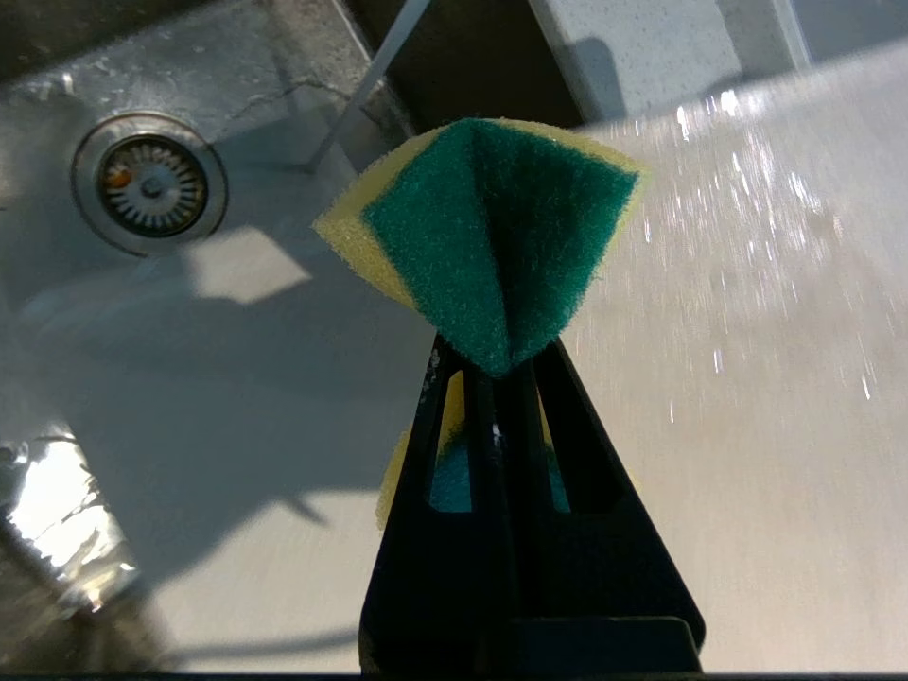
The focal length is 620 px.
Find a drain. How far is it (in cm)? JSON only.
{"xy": [148, 168], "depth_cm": 52.1}
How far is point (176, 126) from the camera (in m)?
0.531
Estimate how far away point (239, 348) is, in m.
0.544
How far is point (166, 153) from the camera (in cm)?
52.8
